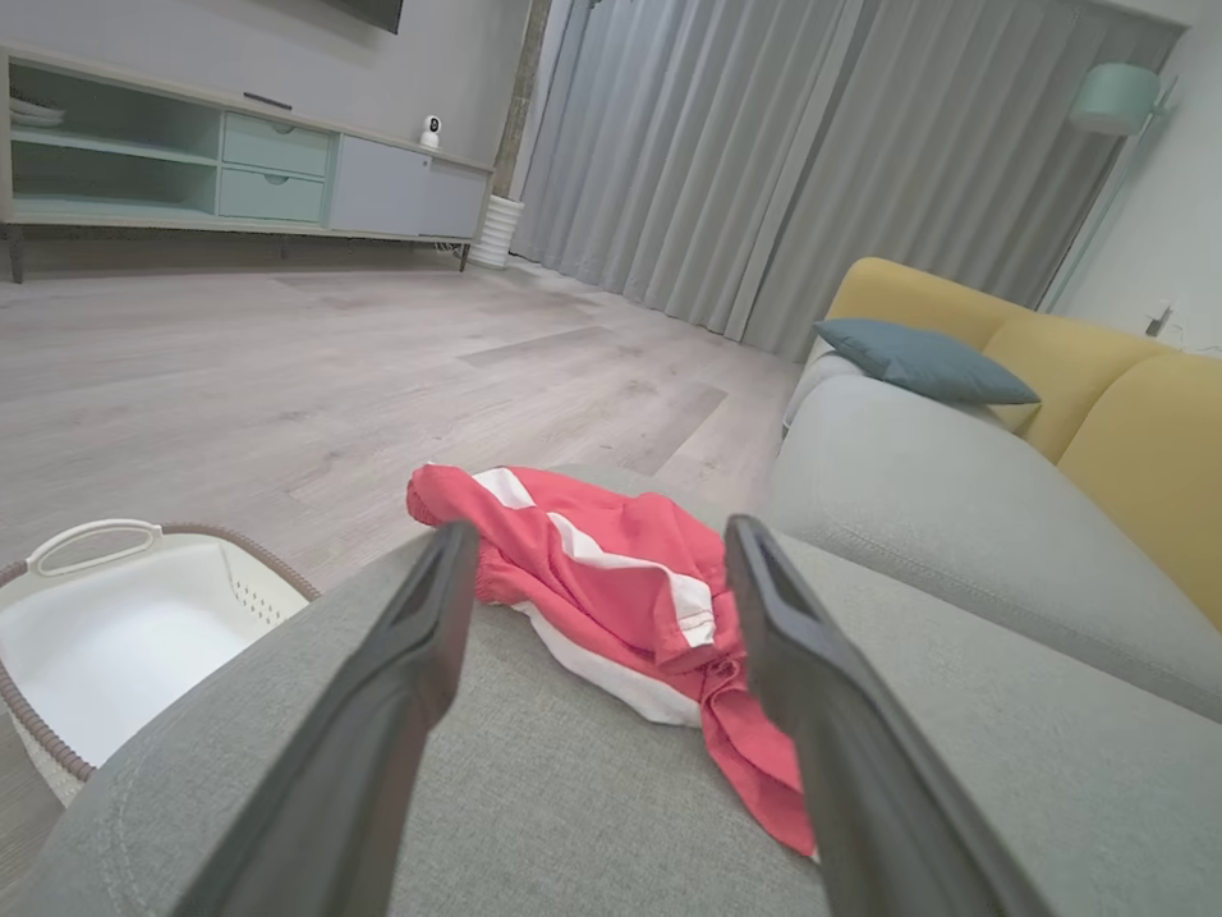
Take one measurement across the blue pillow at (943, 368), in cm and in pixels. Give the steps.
True size ≈ 64.7 cm
Edges: (815, 326), (1039, 400)
Size in pixels = √((1039 − 815)² + (400 − 326)²) = 236 px
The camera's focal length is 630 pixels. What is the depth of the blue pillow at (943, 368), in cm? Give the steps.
Distance = focal length × true size / size in pixels = 630 × 64.7 / 236 = 172.7 cm
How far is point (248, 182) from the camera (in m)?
1.836
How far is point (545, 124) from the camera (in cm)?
379.6
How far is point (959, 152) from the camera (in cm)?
317.3
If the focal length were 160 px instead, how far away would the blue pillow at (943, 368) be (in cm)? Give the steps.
Distance = focal length × true size / size in pixels = 160 × 64.7 / 236 = 43.9 cm
